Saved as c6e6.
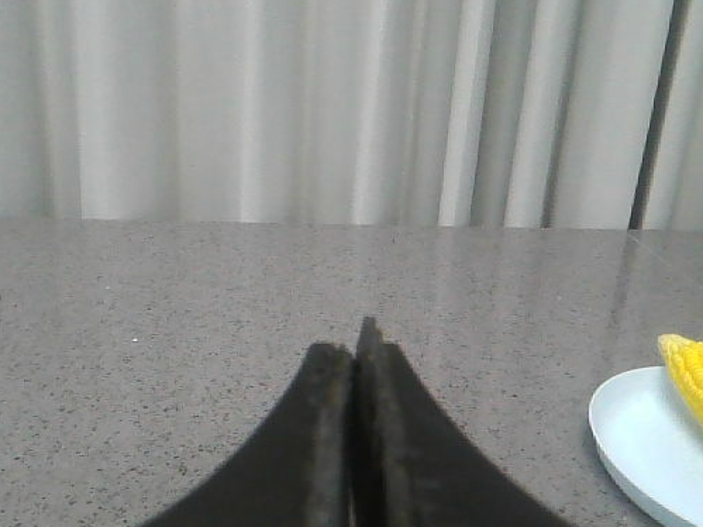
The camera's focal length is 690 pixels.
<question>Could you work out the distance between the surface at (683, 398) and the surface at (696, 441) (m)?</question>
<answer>0.028 meters</answer>
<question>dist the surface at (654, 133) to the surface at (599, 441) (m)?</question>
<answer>0.545 meters</answer>
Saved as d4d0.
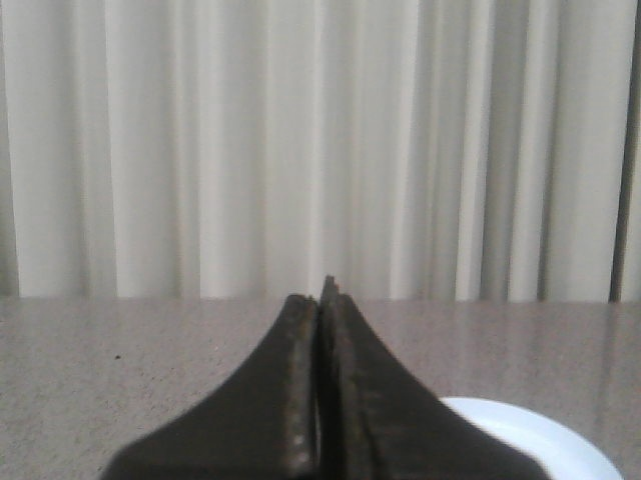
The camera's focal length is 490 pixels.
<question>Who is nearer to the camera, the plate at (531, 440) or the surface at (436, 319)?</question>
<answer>The plate at (531, 440)</answer>
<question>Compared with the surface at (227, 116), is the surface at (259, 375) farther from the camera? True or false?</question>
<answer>False</answer>
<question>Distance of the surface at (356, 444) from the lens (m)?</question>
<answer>0.069 meters</answer>
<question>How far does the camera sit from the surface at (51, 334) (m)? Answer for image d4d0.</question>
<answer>0.659 meters</answer>
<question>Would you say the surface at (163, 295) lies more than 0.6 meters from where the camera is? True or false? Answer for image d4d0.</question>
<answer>True</answer>
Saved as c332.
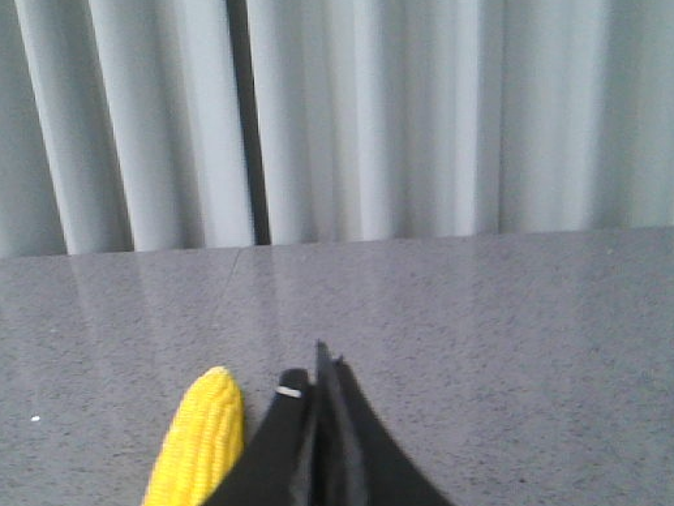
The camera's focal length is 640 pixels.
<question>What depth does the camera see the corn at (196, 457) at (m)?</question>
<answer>0.368 meters</answer>
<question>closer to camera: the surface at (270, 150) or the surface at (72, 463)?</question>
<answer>The surface at (72, 463)</answer>
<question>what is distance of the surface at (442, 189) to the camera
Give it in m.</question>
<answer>0.791 meters</answer>
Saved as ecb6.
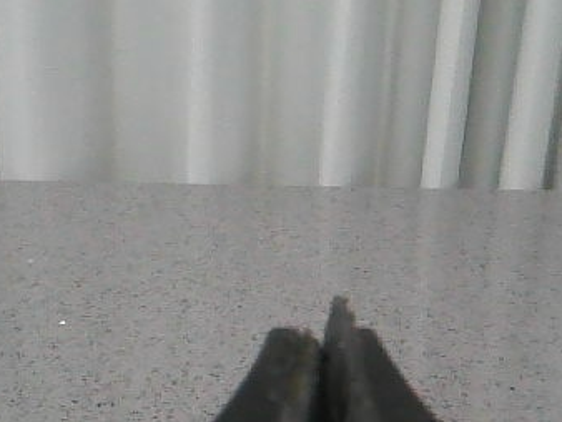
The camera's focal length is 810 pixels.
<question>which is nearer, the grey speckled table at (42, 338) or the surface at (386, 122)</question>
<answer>The grey speckled table at (42, 338)</answer>
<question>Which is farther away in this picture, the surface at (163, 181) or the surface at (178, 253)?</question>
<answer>The surface at (163, 181)</answer>
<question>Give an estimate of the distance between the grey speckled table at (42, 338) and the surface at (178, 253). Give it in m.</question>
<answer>0.153 meters</answer>
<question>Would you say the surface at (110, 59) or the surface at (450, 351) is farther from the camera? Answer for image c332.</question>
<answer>The surface at (110, 59)</answer>
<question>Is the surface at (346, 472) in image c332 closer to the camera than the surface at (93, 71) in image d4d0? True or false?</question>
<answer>True</answer>
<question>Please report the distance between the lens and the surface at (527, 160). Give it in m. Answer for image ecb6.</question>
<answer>0.832 meters</answer>
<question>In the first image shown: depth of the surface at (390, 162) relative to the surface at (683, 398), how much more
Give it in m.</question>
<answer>0.346 meters</answer>
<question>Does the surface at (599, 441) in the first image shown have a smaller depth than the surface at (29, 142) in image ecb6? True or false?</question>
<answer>True</answer>
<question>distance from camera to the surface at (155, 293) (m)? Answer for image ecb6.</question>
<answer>0.585 meters</answer>
